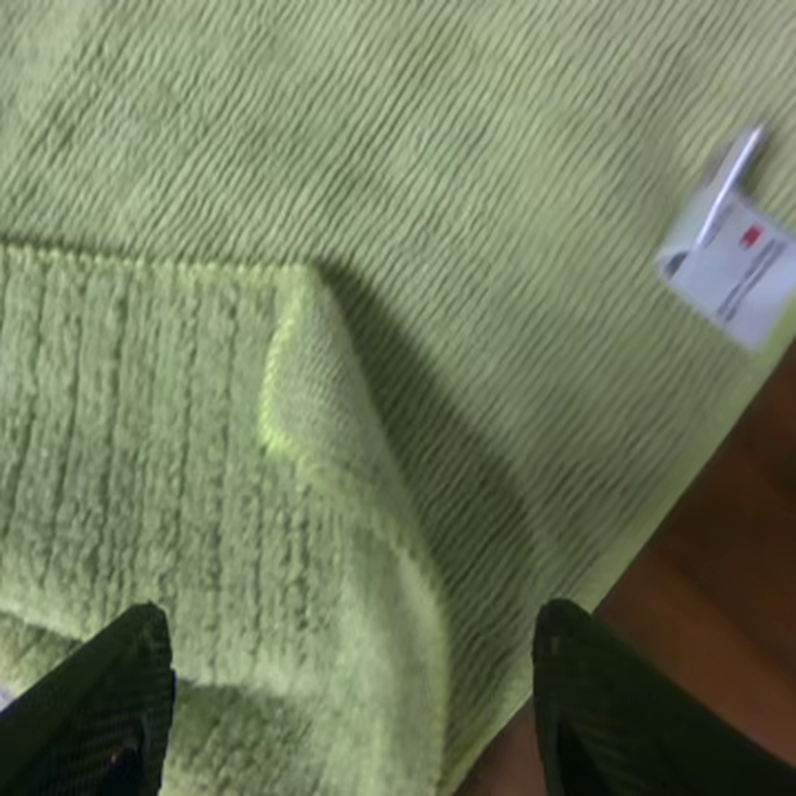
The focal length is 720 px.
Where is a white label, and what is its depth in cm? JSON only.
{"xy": [739, 275], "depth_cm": 13.0}
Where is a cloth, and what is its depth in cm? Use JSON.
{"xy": [224, 346], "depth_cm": 14.0}
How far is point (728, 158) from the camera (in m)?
0.129
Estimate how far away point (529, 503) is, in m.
0.137
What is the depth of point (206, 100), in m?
0.140
